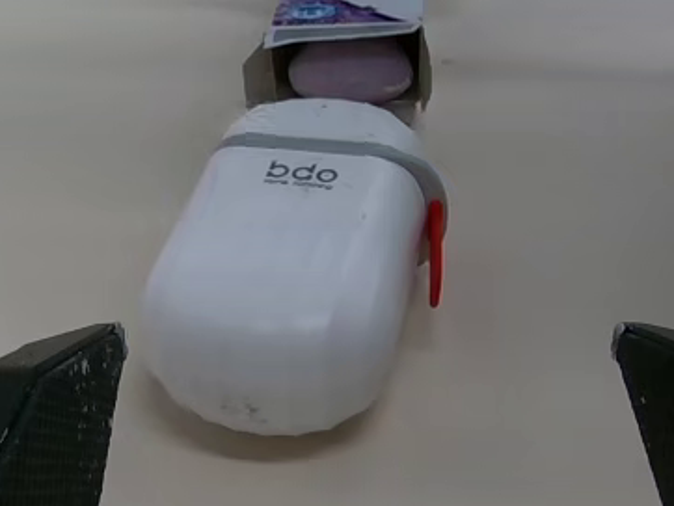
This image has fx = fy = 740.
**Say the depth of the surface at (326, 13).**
That's 0.281m.

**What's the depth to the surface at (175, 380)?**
Maybe 0.164m.

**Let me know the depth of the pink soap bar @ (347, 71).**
Roughly 0.280m.

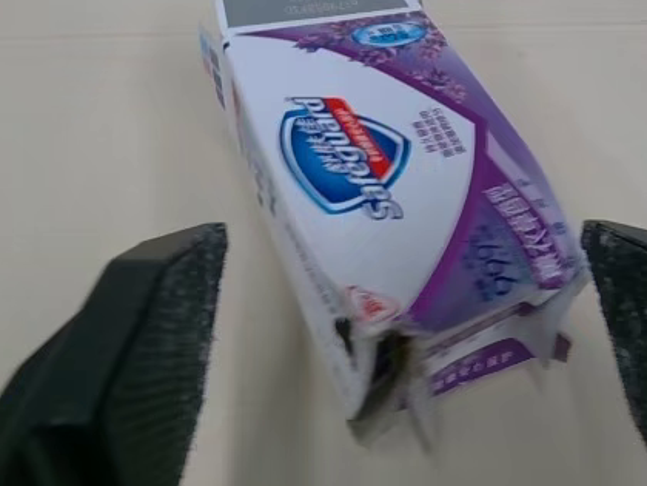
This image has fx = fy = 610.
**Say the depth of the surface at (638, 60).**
That's 0.180m.

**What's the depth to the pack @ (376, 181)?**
Maybe 0.112m.

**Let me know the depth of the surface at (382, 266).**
Roughly 0.099m.

